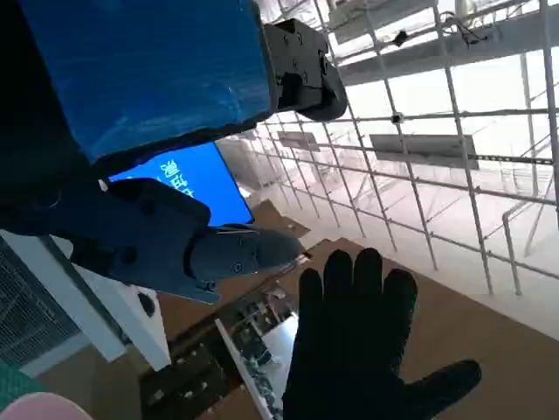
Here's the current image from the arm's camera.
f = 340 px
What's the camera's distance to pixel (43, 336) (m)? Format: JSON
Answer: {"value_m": 1.108}
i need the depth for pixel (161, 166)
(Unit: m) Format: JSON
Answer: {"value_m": 1.026}
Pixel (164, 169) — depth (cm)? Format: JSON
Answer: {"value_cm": 103.4}
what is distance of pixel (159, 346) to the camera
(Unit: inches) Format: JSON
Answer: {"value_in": 37.6}
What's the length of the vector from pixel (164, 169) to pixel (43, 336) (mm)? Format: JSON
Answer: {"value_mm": 687}
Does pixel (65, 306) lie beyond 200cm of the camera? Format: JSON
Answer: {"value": false}
